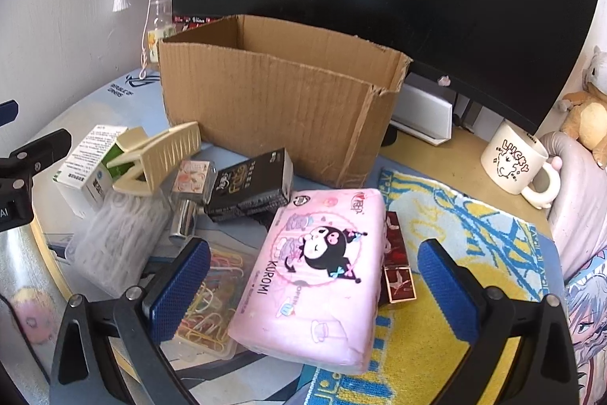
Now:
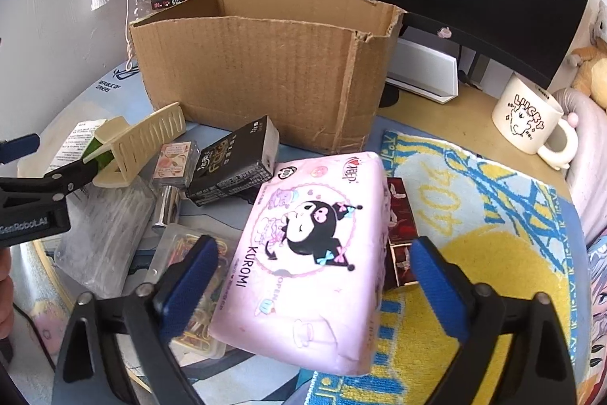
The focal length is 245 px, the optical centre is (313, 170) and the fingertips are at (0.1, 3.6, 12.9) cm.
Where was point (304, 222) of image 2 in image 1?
[319, 243]
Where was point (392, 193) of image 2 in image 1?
[388, 224]
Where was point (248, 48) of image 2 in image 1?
[275, 85]
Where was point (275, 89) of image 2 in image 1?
[294, 124]
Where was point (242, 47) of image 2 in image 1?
[269, 83]
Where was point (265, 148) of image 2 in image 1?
[284, 178]
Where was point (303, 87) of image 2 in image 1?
[319, 126]
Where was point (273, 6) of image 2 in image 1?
[291, 40]
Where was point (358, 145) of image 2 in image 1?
[360, 180]
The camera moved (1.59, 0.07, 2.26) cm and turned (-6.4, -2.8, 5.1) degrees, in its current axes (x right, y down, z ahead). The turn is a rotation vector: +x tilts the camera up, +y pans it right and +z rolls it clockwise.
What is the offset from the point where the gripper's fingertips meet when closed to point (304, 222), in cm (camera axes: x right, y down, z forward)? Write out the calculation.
Same point in image 1: (319, 243)
Lens distortion: small
Without the rotation = (319, 243) rotated by (6.4, 2.8, -5.1) degrees = (336, 213)
Parallax in x = 336 - 304 = 32 px
Pixels from centre = 336 - 313 = 23 px
Depth = (focal length × move right - pixels from centre × move ahead) / parallax = (245 × 1.59 - 23 × 2.26) / 32 = (389.55 - 51.98) / 32 = 337.57 / 32 = 10.5 cm
Right of the camera = (x - centre x) × depth / focal length = (304 - 313) × 10.5 / 245 = -0.4 cm
Down from the camera = (y - centre y) × depth / focal length = (222 - 170) × 10.5 / 245 = 2.2 cm
From the fingertips = (right, down, depth) - fingertips = (-0.4, 2.2, 10.5) - (0.1, 3.6, 12.9) = (-0.5, -1.4, -2.4) cm
Between the fingers? no
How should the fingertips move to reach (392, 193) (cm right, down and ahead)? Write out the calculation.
Same point in image 1: (388, 224)
Lens distortion: too large to triangulate
Depth ≈ 15.2 cm
Right of the camera ≈ 5.1 cm
Down from the camera ≈ 1.5 cm
From the fingertips = (right, down, depth) - fingertips = (5.1, 1.5, 15.2) - (0.1, 3.6, 12.9) = (5.0, -2.1, 2.3) cm
Between the fingers? no
